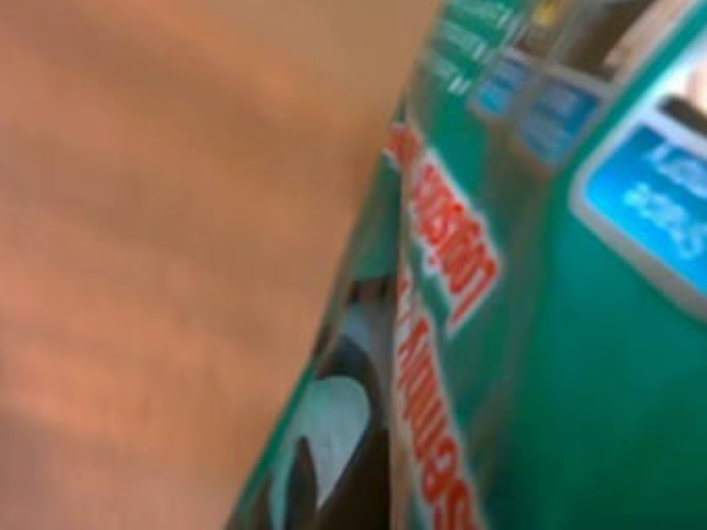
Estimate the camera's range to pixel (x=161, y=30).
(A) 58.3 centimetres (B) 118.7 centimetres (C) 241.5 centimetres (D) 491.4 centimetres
A
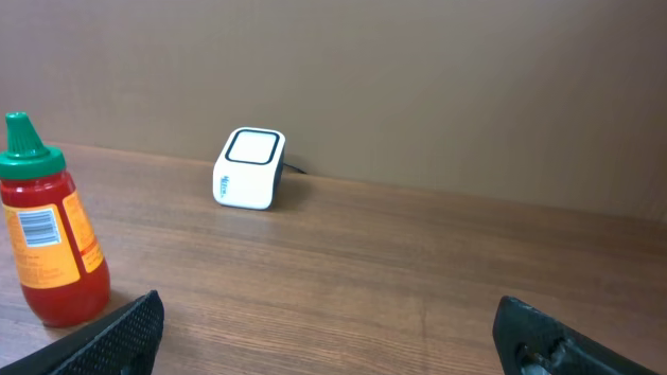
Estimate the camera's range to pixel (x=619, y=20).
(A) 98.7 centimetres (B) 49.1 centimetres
B
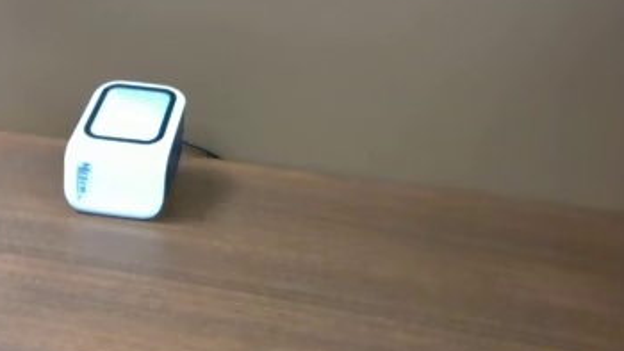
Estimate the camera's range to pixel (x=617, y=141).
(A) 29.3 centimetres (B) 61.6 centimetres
B
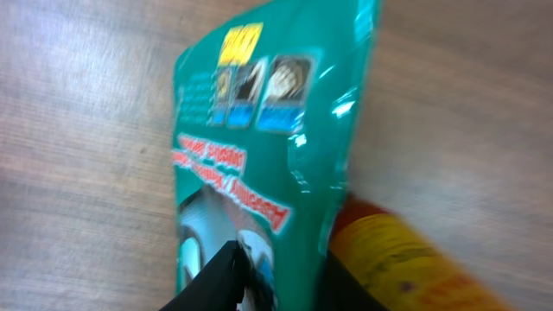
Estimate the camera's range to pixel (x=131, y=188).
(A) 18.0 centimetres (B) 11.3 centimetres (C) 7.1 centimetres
A
